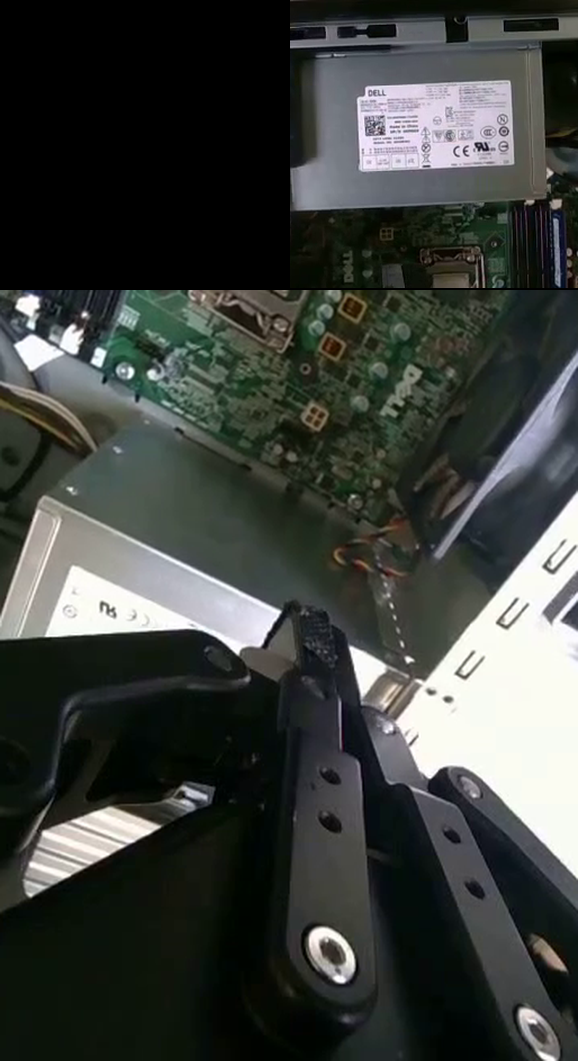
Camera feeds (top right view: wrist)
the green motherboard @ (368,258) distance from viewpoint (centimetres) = 36
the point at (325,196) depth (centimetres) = 22
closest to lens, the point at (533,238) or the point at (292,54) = point at (292,54)
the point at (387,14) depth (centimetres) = 21
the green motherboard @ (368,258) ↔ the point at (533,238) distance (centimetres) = 14
